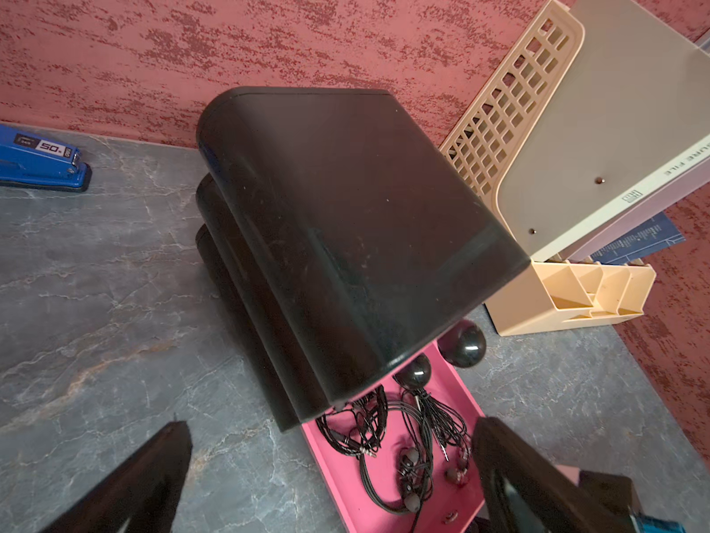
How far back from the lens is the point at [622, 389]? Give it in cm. 51.5
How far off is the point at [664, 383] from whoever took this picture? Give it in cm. 59.3
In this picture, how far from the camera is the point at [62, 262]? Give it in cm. 25.8
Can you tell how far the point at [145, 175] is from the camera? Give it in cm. 33.8
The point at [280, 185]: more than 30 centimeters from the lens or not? no
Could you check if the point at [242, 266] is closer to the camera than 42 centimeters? yes
